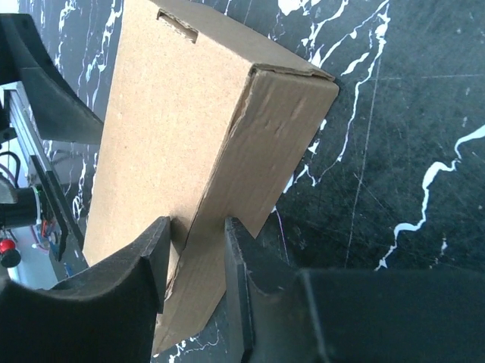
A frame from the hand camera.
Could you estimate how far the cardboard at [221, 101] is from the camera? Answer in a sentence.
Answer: Relative to the camera, the cardboard sits at a depth of 115 mm.
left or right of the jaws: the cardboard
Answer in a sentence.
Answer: In this image, the cardboard sits on the gripper's right.
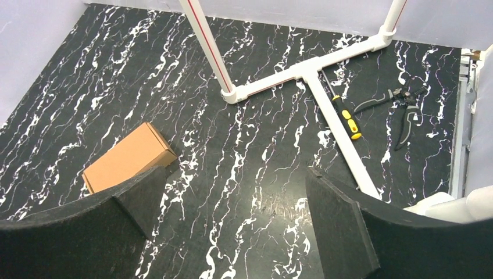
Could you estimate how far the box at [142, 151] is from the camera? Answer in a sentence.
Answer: Relative to the camera, the box sits at a depth of 540 mm.
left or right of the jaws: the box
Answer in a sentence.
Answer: In this image, the box sits on the gripper's left.
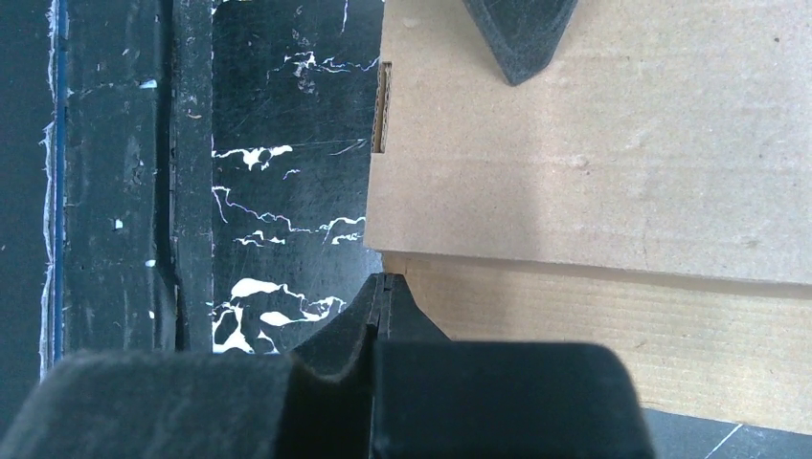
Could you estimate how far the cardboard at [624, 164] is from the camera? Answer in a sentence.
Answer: Relative to the camera, the cardboard at [624, 164] sits at a depth of 113 mm.
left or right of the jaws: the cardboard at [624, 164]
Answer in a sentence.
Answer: In this image, the cardboard at [624, 164] sits on the gripper's right.
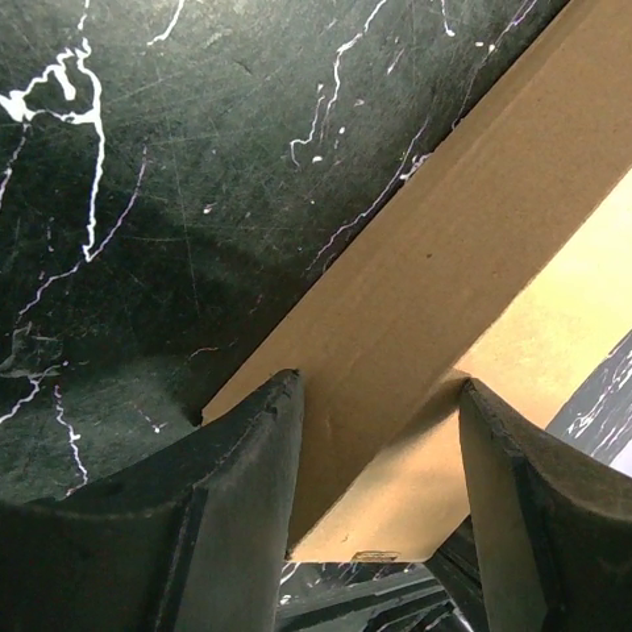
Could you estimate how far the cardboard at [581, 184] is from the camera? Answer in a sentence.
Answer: Relative to the camera, the cardboard sits at a depth of 138 mm.
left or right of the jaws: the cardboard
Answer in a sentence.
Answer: In this image, the cardboard sits on the gripper's right.
